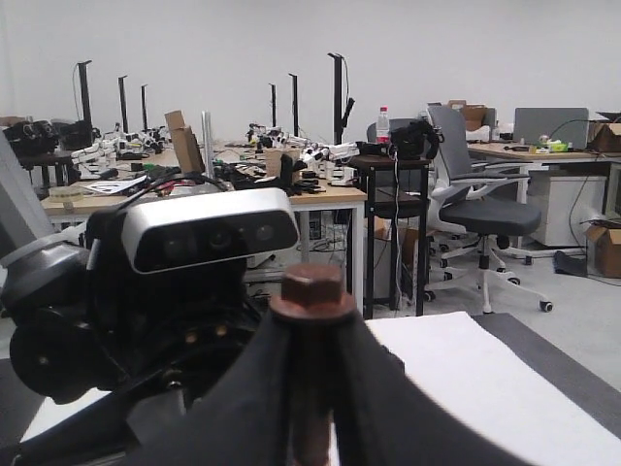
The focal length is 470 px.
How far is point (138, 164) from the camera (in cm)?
264.5
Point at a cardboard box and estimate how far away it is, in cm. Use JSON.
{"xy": [604, 242], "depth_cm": 314.1}
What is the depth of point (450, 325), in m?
0.75
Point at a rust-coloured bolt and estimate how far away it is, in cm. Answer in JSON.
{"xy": [311, 291], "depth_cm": 10.4}
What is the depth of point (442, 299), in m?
2.81
